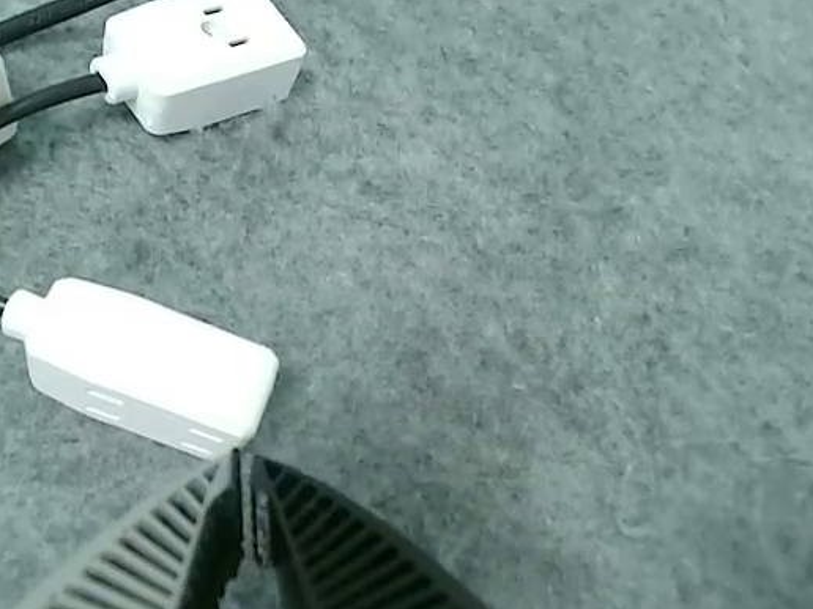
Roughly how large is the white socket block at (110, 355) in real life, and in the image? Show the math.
Actual size ≈ 5.8 cm
Edge pixels: (4, 315), (263, 413)
Size in the image = √((263 - 4)² + (413 - 315)²) = 277 px
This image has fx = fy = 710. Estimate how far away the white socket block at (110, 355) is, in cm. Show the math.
Depth = focal length · actual size / size in the image = 710 · 5.8 / 277 = 14.9 cm
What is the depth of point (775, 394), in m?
0.24
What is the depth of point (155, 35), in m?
0.18
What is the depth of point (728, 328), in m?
0.24
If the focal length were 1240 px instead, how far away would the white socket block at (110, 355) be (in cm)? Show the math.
Depth = focal length · actual size / size in the image = 1240 · 5.8 / 277 = 26.0 cm
